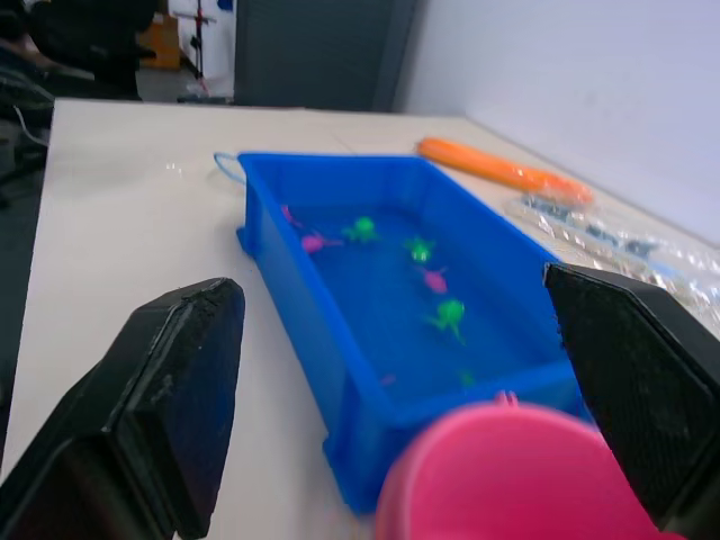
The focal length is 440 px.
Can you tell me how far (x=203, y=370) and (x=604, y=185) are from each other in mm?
834

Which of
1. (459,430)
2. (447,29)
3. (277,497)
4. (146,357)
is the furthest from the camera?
(447,29)

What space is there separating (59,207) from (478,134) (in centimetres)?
76.7

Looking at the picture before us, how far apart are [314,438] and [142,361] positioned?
20.2 centimetres

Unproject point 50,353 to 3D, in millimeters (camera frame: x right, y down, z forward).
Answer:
(-186, 53, 264)

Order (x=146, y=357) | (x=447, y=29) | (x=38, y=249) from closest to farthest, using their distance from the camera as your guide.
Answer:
1. (x=146, y=357)
2. (x=38, y=249)
3. (x=447, y=29)

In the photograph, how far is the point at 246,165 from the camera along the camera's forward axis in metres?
0.356

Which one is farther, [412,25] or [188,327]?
[412,25]

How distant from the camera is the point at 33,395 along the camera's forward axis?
237mm

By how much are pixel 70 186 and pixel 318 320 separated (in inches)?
14.46

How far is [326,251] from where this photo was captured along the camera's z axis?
0.398 m

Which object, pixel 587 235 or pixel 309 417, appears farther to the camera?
pixel 587 235

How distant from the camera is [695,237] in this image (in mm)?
639

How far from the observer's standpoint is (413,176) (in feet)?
1.472

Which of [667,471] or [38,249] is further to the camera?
[38,249]

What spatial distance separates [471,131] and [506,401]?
83.5cm

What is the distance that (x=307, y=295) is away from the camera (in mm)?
248

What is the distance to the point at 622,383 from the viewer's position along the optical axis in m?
0.072

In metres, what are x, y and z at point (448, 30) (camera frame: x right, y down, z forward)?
(0.210, -0.544, 1.011)

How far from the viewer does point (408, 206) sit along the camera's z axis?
455 mm

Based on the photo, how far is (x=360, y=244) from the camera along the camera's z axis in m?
0.421

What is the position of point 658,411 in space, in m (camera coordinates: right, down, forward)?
(0.045, 0.022, 0.065)

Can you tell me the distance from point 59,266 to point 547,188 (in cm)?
61.0
